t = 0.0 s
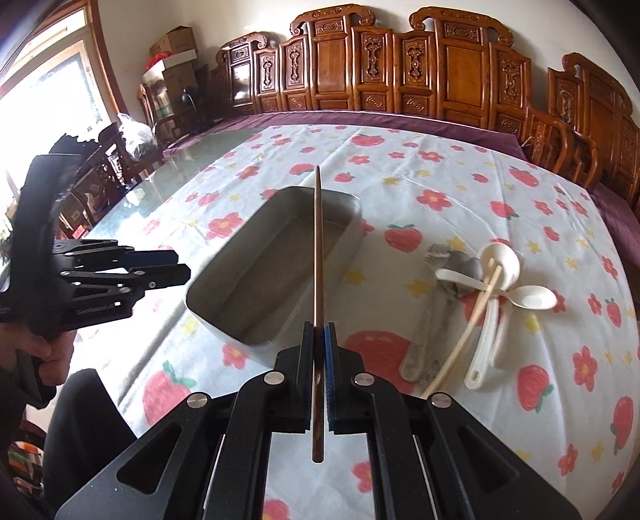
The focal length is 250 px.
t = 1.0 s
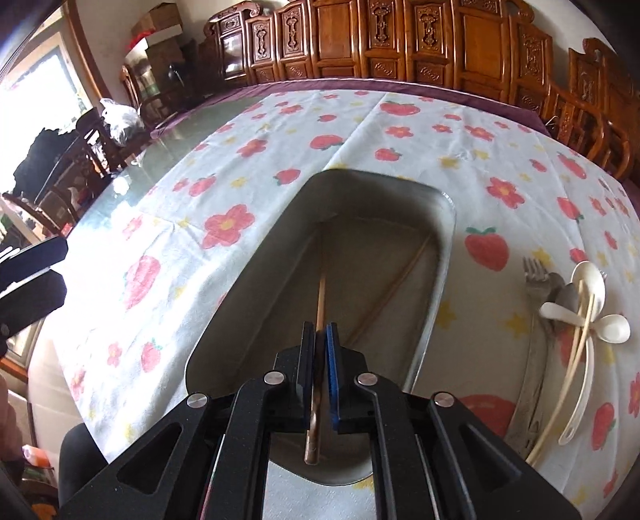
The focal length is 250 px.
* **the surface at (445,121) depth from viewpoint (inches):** 13
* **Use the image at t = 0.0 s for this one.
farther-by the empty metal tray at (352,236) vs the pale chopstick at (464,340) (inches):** 3
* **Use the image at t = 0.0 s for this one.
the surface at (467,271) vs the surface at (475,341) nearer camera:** surface at (475,341)
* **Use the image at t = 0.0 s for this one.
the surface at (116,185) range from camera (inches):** 41
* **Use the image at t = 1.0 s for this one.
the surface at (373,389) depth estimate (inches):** 3
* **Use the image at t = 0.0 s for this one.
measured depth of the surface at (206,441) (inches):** 2
